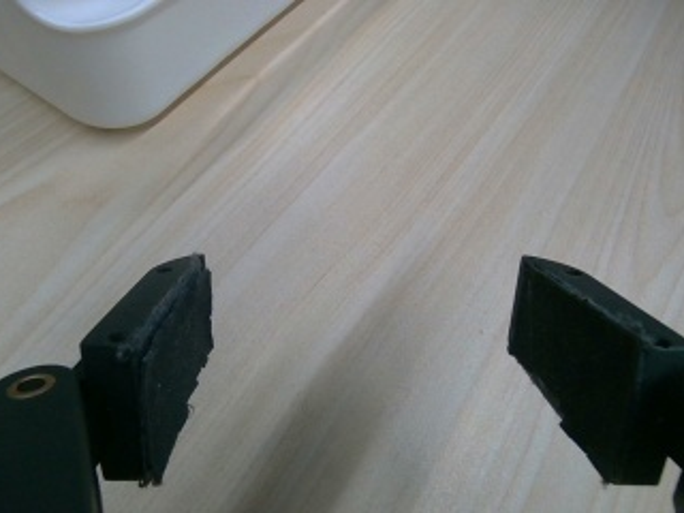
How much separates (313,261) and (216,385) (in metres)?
0.051

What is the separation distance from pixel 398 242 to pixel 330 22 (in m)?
0.117

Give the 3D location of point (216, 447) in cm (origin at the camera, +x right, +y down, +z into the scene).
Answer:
(-3.5, 5.3, 12.8)

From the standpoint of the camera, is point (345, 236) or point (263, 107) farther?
point (263, 107)

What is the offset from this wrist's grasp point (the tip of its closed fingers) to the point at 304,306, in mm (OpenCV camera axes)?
(-17, 9, 37)

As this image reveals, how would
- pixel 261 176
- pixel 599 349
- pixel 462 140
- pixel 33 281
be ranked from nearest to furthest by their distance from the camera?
1. pixel 599 349
2. pixel 33 281
3. pixel 261 176
4. pixel 462 140

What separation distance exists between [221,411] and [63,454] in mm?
87

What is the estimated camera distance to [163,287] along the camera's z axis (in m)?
0.076

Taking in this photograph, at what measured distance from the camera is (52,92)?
0.507 feet

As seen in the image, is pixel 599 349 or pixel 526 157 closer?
pixel 599 349

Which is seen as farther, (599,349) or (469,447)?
(469,447)

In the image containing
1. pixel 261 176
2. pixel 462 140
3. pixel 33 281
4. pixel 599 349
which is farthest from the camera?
pixel 462 140

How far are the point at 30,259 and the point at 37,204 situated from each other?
21mm

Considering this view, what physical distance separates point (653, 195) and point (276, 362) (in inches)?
6.71

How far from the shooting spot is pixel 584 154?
0.203 m

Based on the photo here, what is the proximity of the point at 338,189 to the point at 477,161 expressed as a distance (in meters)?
0.060

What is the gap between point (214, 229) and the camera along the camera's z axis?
6.20 inches

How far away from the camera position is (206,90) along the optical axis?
0.605 feet

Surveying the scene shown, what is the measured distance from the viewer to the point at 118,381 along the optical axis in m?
0.061

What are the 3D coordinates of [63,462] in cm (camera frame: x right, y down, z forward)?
(-2.9, 2.2, 4.7)

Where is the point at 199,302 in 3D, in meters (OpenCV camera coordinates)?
(-0.026, 0.008, 0.084)

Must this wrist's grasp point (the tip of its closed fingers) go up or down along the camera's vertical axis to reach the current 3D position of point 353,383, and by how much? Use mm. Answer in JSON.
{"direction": "down", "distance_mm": 31}

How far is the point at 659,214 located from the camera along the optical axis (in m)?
0.194

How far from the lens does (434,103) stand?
0.202 metres

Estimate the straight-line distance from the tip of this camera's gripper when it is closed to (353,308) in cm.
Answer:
4.1

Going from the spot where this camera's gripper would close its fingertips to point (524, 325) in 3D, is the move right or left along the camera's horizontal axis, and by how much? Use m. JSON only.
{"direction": "right", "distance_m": 0.031}

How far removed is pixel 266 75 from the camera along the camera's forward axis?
0.634 ft
